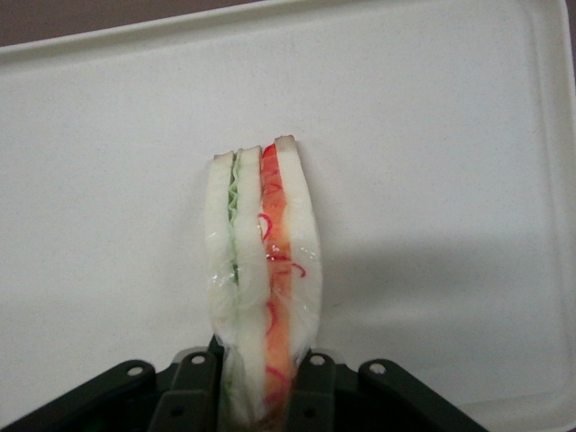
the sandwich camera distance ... 14 centimetres
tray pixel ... (x=431, y=180)
